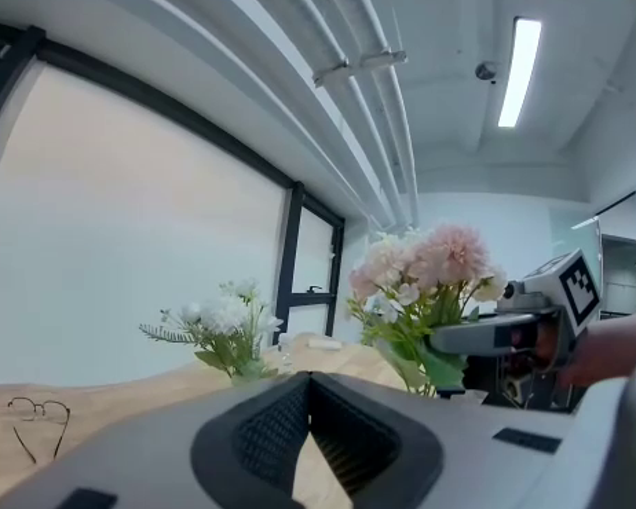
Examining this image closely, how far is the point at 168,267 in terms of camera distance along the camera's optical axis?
31.85 inches

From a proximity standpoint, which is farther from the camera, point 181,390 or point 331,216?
point 331,216

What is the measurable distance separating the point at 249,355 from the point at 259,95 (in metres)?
1.013

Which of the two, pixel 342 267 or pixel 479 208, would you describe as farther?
pixel 479 208

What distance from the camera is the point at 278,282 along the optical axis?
143.7 centimetres

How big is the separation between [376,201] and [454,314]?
2239 millimetres

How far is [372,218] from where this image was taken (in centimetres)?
236.3

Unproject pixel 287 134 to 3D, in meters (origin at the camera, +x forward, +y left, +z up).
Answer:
(0.985, 0.152, 0.622)

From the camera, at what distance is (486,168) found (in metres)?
2.619

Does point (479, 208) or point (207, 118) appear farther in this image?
point (479, 208)

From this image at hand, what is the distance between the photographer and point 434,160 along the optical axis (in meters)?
2.918

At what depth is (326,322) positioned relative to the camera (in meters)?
2.151

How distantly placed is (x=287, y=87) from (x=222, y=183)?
615 millimetres

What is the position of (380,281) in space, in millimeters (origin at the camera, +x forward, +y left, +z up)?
(173, -54, -23)

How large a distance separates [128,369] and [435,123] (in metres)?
3.706

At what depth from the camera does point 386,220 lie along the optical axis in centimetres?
276.3

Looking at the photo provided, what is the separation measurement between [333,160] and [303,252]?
2.527 ft

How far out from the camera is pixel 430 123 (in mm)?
2376

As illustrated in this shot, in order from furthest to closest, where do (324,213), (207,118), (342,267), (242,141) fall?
1. (342,267)
2. (324,213)
3. (242,141)
4. (207,118)

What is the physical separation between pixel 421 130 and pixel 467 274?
10.630 feet

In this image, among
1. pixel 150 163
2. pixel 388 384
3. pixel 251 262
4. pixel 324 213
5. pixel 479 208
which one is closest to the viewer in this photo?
pixel 388 384

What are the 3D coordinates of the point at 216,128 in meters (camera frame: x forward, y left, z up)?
(0.918, 0.510, 0.659)

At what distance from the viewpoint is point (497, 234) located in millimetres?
2394
